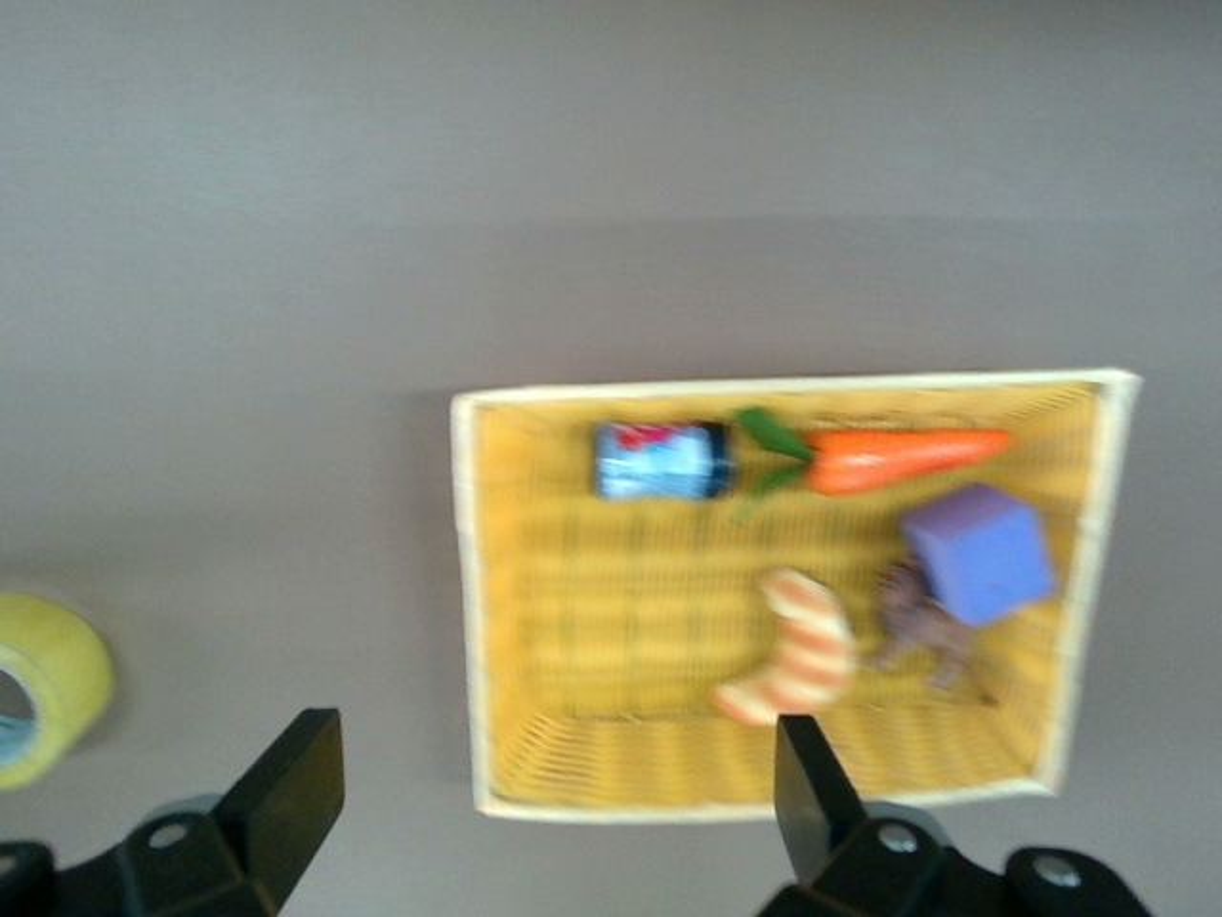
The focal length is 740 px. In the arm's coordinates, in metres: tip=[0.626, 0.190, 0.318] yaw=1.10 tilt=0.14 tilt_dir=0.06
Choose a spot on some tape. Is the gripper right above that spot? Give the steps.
Tape: pixel (52, 654)
Spot straight below the gripper: (556, 438)
Error right in the image ≈ -0.313 m
Error up in the image ≈ -0.119 m
Image right, in the arm's axes = (cos(yaw), sin(yaw)) = (cos(1.10), sin(1.10)) = (0.454, 0.891)
Image up, in the arm's axes = (-sin(yaw), cos(yaw)) = (-0.891, 0.454)
Move = error right * image right + error up * image up = -0.313 * (0.454, 0.891) + (-0.119) * (-0.891, 0.454) = (-0.036, -0.333) m
Target = tip + move = (0.626, 0.190) + (-0.036, -0.333) = (0.590, -0.143) m
Length of the move = sqrt((-0.036)^2 + (-0.333)^2) = 0.335 m
Lined up (within 0.02 m)? 0.335 >= 0.02, so no
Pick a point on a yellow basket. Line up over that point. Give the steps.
Yellow basket: pixel (608, 610)
Spot straight below the gripper: (556, 438)
Error right in the image ≈ 0.031 m
Error up in the image ≈ -0.122 m
Image right, in the arm's axes = (cos(yaw), sin(yaw)) = (cos(1.10), sin(1.10)) = (0.454, 0.891)
Image up, in the arm's axes = (-sin(yaw), cos(yaw)) = (-0.891, 0.454)
Move = error right * image right + error up * image up = 0.031 * (0.454, 0.891) + (-0.122) * (-0.891, 0.454) = (0.123, -0.028) m
Target = tip + move = (0.626, 0.190) + (0.123, -0.028) = (0.749, 0.162) m
Length of the move = sqrt(0.123^2 + (-0.028)^2) = 0.126 m
Lined up to begin with (within 0.02 m)? 0.126 >= 0.02, so no
